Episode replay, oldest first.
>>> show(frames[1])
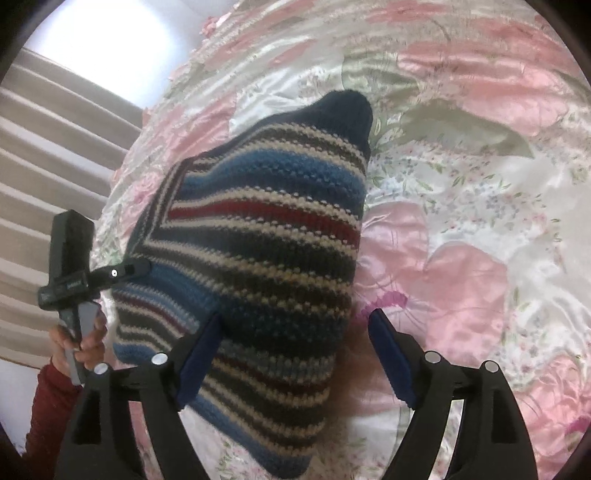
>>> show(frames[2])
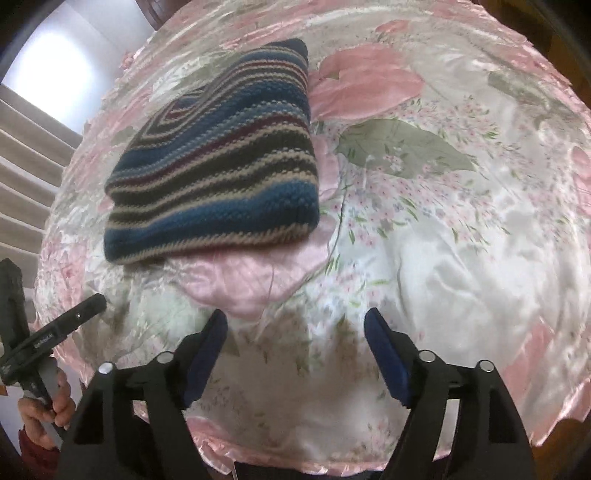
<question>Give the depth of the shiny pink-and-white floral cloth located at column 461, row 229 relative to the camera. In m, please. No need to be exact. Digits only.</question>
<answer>0.14</answer>
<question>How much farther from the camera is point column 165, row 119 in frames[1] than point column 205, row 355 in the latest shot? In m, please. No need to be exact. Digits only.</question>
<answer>0.39</answer>
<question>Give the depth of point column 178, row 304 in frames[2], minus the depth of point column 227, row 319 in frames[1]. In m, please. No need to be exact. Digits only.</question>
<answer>0.08</answer>
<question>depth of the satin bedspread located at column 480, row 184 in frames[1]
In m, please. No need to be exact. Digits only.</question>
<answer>0.13</answer>
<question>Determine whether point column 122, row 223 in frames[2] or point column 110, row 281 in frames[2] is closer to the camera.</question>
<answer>point column 122, row 223 in frames[2]</answer>
